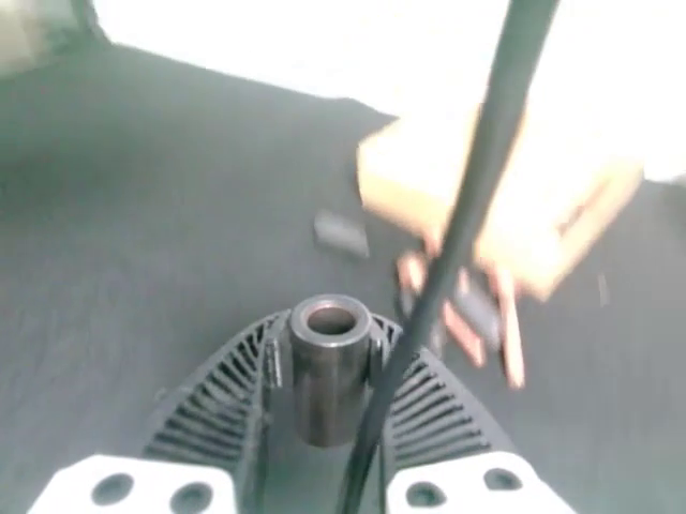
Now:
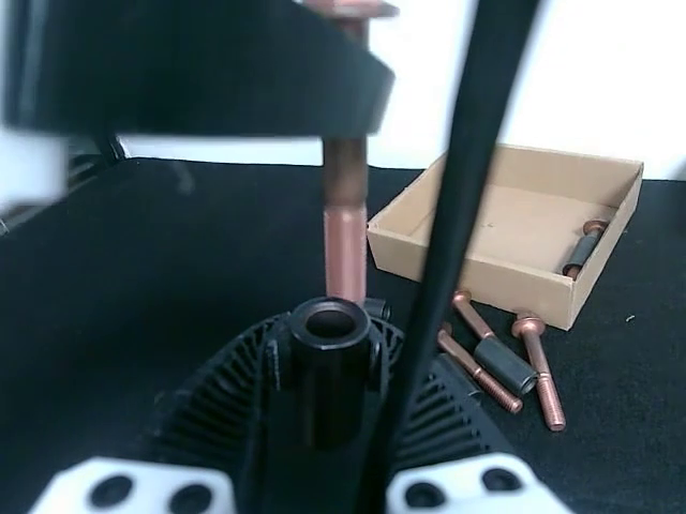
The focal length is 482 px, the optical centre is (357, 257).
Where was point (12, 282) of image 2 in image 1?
out of view
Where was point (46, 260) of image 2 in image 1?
out of view
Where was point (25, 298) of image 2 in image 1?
out of view
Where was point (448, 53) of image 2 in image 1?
out of view
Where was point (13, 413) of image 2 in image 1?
out of view
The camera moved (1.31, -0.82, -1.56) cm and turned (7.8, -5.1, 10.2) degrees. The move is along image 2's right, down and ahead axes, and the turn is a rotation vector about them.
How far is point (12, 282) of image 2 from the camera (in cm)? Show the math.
Match in image 1: out of view, so can't triangulate
Estimated depth ≈ 45.7 cm
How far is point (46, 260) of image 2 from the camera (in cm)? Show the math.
Match in image 1: out of view, so can't triangulate
Estimated depth ≈ 47.7 cm
